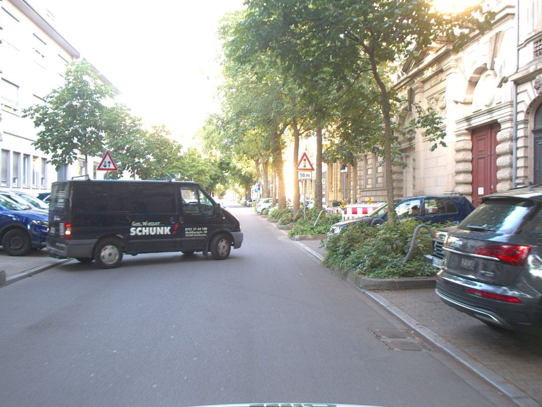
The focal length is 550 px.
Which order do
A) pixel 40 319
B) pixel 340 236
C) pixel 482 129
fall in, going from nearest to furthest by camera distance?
pixel 40 319 → pixel 340 236 → pixel 482 129

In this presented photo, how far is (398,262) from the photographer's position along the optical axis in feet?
32.3

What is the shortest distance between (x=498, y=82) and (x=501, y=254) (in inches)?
568

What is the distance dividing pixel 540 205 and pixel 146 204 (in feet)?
31.1

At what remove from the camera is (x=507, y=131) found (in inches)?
688

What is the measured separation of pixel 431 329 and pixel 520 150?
1196 centimetres

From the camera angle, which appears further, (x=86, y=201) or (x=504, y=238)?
(x=86, y=201)

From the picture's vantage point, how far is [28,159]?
1160 inches

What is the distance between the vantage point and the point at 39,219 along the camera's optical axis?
1405 centimetres

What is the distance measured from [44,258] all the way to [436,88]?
17315 mm

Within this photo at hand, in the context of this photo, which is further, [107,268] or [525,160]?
[525,160]

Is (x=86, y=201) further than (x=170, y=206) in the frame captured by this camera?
No

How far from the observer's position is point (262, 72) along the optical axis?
13.1 m

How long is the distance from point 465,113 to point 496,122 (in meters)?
2.12

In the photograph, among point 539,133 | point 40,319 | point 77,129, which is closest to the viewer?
point 40,319

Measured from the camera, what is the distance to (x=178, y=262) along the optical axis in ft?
45.0

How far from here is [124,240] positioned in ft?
42.1

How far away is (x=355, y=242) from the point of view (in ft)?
39.2

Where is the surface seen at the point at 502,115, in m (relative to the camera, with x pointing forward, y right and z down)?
(17.99, 7.58, -2.73)

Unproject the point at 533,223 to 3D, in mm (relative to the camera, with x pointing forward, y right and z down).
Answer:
(5201, 2476, 178)

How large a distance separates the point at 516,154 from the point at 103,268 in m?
12.6

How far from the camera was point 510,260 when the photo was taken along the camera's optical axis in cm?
517

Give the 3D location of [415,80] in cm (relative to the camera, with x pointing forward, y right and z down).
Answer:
(2593, 682, -553)
